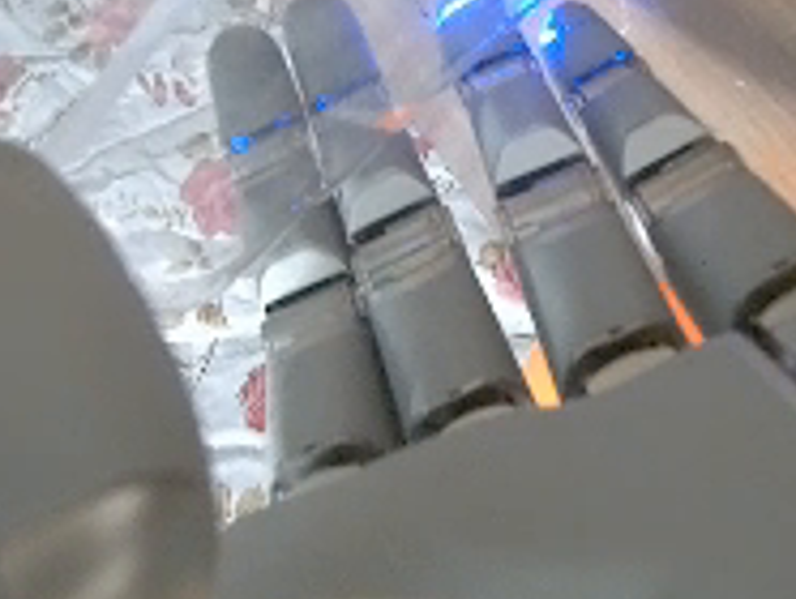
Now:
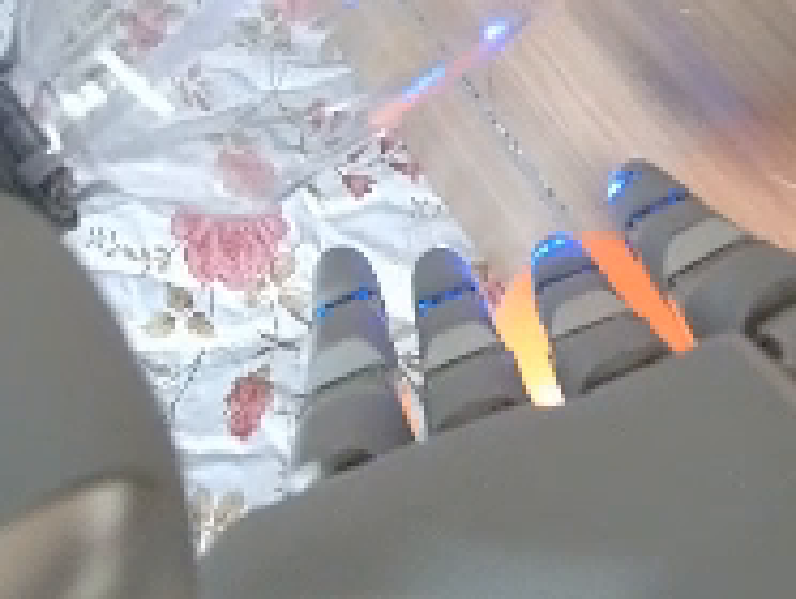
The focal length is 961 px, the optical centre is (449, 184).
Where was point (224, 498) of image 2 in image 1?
[244, 495]
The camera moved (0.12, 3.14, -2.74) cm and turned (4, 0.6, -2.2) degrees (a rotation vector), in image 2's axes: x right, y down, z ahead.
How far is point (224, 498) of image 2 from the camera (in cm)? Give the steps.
Match in image 1: (244, 495)
Lens distortion: small, but non-square pixels can throw off triangulation
Estimated depth ≈ 62.2 cm
